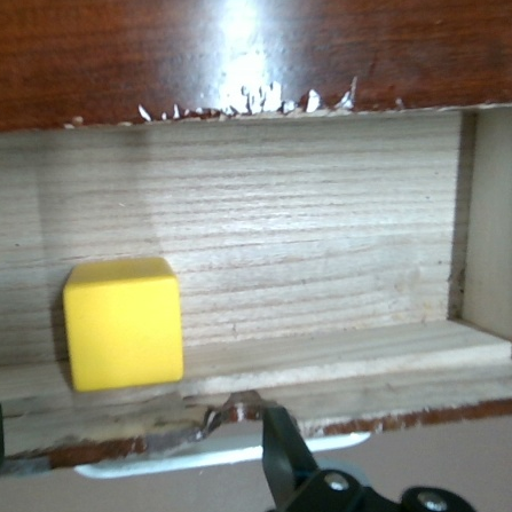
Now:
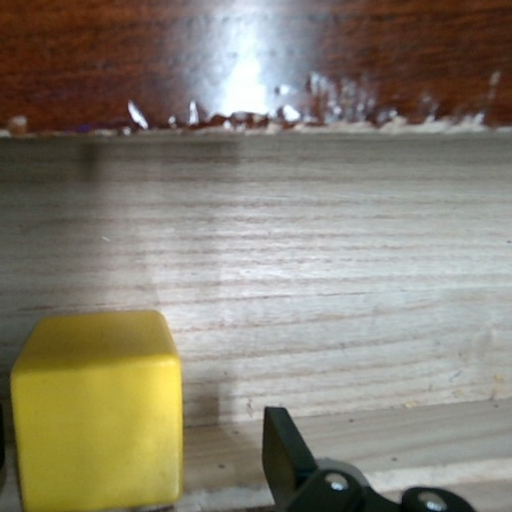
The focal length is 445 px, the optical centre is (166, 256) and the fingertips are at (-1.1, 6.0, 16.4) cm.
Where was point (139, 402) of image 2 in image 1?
[151, 308]
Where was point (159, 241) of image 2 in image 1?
[161, 205]
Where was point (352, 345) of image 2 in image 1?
[310, 281]
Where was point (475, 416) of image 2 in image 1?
[407, 331]
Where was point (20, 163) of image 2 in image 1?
[57, 151]
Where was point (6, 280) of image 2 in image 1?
[49, 237]
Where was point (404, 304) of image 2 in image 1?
[349, 248]
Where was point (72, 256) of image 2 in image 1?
[97, 218]
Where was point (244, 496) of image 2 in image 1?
[228, 383]
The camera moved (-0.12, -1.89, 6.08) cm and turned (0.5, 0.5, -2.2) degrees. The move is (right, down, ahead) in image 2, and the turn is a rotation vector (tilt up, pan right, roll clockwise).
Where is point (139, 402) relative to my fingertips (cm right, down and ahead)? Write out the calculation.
In image 1: (151, 308)
Lens distortion: small
Corrected for the turn = (151, 308) rotated by (-0.5, -0.5, 2.2) degrees = (145, 311)
Parallax in y = 311 - 402 = -91 px
Pixels from centre = 311 - 256 = 55 px
Depth = (focal length * move down - pixels from centre * move ahead) / parallax = (445 * (-1.89) - 55 * 6.08) / (-91) = (-841.05 - 334.4) / (-91) = -1175.45 / (-91) = 12.9 cm
Right of the camera = (x - centre x) * depth / focal length = (139 - 166) * 12.9 / 445 = -0.8 cm
Down from the camera = (y - centre y) * depth / focal length = (402 - 256) * 12.9 / 445 = 4.2 cm
From the fingertips = (right, down, depth) - fingertips = (-0.8, 4.2, 12.9) - (-1.1, 6.0, 16.4) = (0.3, -1.8, -3.5) cm
Between the fingers? no
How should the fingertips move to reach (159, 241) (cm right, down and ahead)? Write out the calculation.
In image 1: (161, 205)
Lens distortion: small
Corrected for the turn = (161, 205) rotated by (-0.5, -0.5, 2.2) degrees = (159, 209)
Parallax in y = 209 - 241 = -32 px
Pixels from centre = 209 - 256 = -47 px
Depth = (focal length * move down - pixels from centre * move ahead) / parallax = (445 * (-1.89) - (-47) * 6.08) / (-32) = (-841.05 - (-285.76)) / (-32) = -555.29 / (-32) = 17.4 cm
Right of the camera = (x - centre x) * depth / focal length = (159 - 166) * 17.4 / 445 = -0.3 cm
Down from the camera = (y - centre y) * depth / focal length = (241 - 256) * 17.4 / 445 = -0.6 cm
From the fingertips = (right, down, depth) - fingertips = (-0.3, -0.6, 17.4) - (-1.1, 6.0, 16.4) = (0.8, -6.6, 1.0) cm
Between the fingers? no
